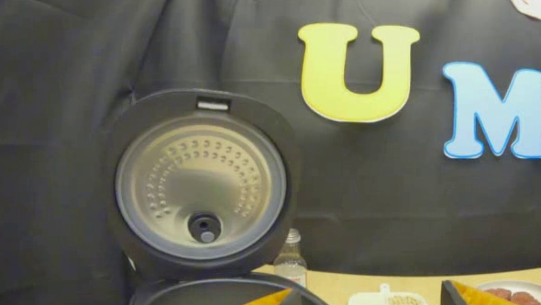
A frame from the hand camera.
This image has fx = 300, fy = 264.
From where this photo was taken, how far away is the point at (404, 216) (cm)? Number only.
73.2
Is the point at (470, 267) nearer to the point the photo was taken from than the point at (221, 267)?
No.
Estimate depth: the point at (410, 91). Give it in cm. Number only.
74.9
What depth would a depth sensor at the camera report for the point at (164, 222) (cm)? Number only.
37.0
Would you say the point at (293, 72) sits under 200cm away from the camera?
Yes.
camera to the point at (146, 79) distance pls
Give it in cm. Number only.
91.1
